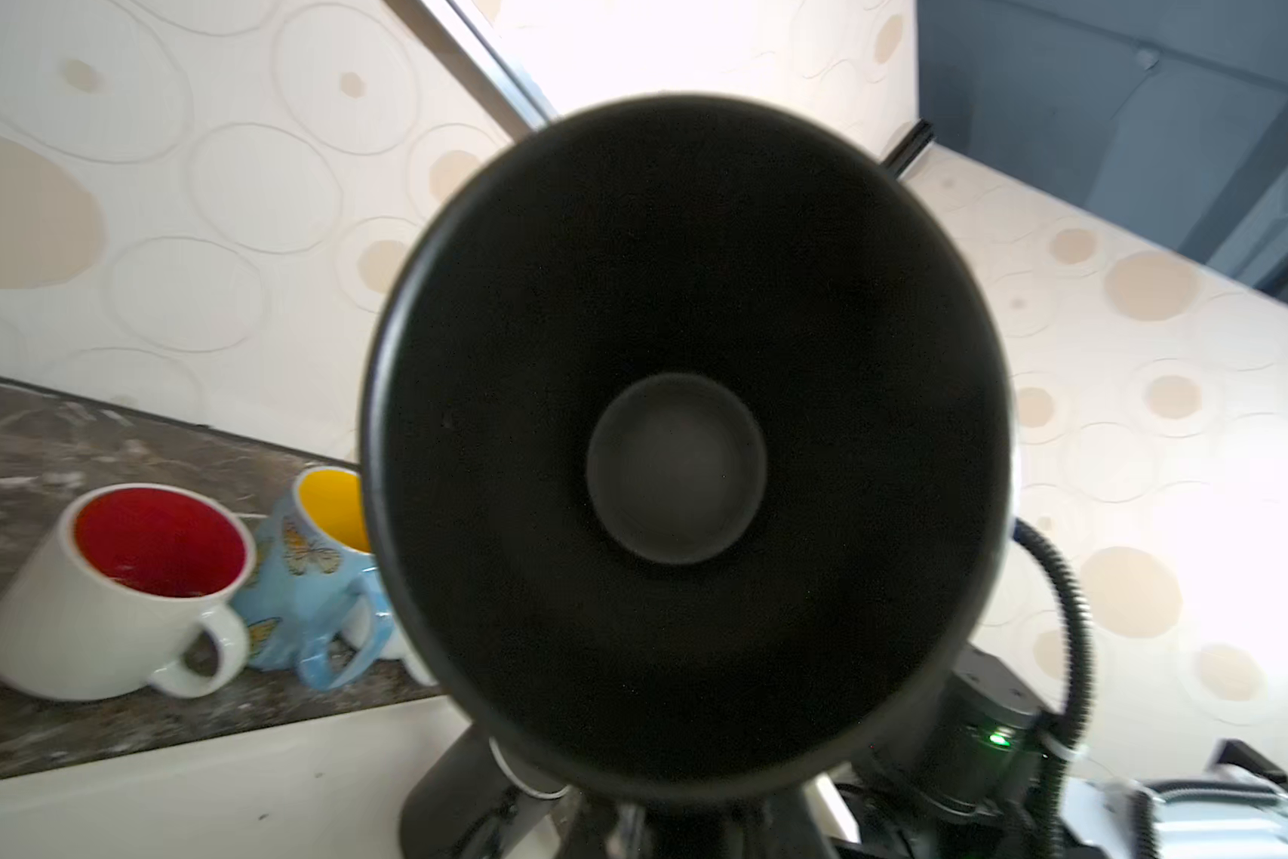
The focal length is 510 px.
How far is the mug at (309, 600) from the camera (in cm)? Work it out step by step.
Real span ≈ 13.0 cm
Opposite edges: (284, 495), (331, 688)
Span in pixels = √((331 - 284)² + (688 - 495)²) = 199 px
Depth = focal length × real span / span in pixels = 510 × 13.0 / 199 = 33.3 cm
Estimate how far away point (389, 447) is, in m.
0.07
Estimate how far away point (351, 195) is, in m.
0.47
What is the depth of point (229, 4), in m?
0.36
